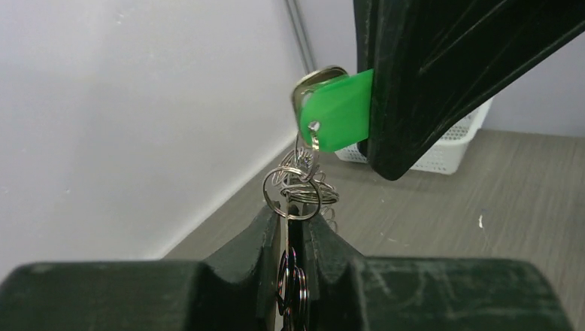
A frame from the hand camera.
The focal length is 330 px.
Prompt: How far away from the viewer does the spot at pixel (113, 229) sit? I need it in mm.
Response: Roughly 677mm.

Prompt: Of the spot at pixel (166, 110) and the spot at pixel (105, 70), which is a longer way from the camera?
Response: The spot at pixel (166, 110).

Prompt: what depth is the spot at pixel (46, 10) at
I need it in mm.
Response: Roughly 544mm.

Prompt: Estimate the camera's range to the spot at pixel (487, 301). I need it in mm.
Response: Roughly 31mm.

